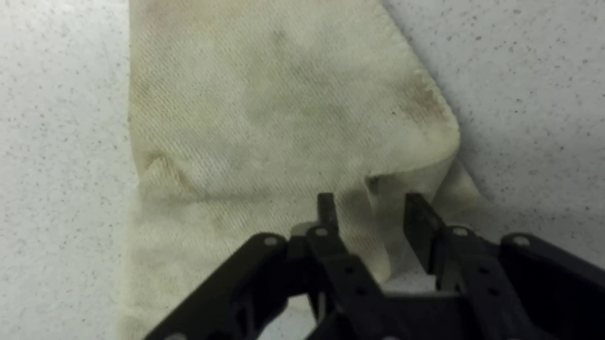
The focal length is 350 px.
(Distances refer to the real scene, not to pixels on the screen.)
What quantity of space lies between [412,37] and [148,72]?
0.448 feet

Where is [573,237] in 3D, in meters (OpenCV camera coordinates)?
(0.149, 0.037, 0.192)

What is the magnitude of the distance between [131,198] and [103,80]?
69mm

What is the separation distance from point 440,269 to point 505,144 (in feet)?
0.291

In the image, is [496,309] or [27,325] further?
[27,325]

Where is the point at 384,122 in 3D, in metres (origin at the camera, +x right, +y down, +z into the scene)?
(0.042, -0.025, 0.180)

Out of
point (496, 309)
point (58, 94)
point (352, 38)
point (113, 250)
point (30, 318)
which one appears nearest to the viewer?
point (496, 309)

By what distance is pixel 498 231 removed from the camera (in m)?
0.194

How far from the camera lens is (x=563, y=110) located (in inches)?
6.76

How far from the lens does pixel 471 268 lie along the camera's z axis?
97mm

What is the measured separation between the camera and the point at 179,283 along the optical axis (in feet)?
0.721

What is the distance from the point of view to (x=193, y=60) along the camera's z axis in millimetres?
180

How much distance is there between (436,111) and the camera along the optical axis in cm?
17.3

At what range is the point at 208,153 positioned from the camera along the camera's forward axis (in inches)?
7.52

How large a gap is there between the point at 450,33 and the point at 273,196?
12.2cm

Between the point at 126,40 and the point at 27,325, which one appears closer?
the point at 126,40

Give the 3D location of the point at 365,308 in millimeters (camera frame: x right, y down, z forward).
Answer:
(14, 32, 81)

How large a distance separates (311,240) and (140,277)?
15.2 centimetres

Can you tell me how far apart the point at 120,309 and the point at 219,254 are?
3.26 inches

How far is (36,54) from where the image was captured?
18.7cm

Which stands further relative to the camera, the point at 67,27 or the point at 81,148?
the point at 81,148

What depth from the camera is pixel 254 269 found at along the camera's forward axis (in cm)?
10.4

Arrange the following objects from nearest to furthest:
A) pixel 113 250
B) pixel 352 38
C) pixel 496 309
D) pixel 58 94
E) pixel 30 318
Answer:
pixel 496 309 → pixel 352 38 → pixel 58 94 → pixel 113 250 → pixel 30 318
